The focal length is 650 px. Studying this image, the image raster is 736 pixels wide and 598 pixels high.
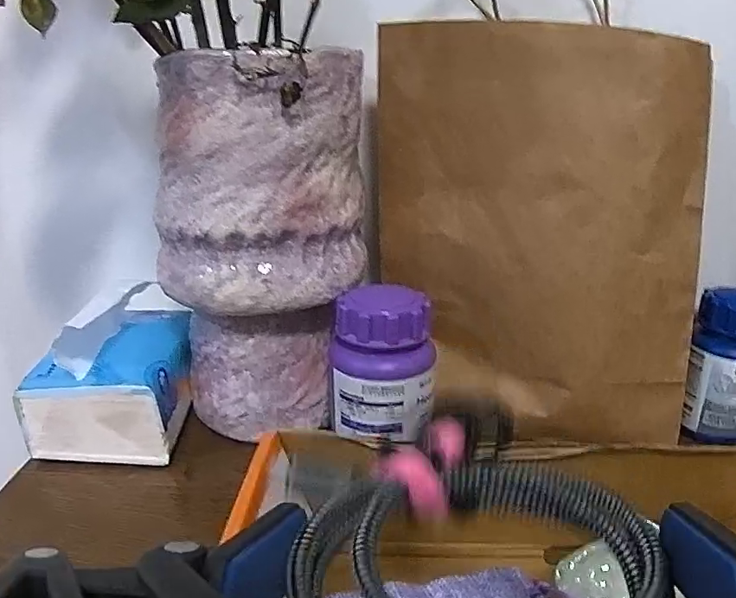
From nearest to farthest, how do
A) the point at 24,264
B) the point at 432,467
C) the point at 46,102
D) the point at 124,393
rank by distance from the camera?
1. the point at 432,467
2. the point at 124,393
3. the point at 46,102
4. the point at 24,264

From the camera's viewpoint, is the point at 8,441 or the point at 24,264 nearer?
the point at 24,264

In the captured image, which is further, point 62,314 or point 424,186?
point 62,314

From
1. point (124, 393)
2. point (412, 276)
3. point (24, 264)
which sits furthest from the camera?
point (24, 264)

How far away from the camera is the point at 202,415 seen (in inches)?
16.46

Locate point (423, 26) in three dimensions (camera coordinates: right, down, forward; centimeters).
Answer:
(2.8, -16.3, 36.1)

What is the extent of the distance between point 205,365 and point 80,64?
27.7cm

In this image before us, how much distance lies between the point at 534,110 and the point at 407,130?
7.8cm

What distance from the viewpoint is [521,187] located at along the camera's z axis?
362 mm

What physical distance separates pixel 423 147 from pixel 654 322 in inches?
6.97

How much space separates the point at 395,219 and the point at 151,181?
211mm

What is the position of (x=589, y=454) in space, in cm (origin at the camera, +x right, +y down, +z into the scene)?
(10.1, 7.2, 28.0)

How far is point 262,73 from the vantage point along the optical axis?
0.314 metres

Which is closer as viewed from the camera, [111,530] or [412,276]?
[111,530]

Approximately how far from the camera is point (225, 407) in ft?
1.315

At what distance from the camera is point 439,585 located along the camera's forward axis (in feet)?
0.771

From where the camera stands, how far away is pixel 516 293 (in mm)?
379

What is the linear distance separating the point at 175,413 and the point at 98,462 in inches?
2.41

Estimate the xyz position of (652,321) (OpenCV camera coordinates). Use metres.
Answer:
(0.172, 0.012, 0.365)

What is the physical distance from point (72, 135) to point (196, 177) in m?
0.227

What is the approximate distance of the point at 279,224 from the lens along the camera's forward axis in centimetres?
34.5

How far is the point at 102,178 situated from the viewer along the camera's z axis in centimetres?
49.5

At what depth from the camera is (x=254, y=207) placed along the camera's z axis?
33.9cm
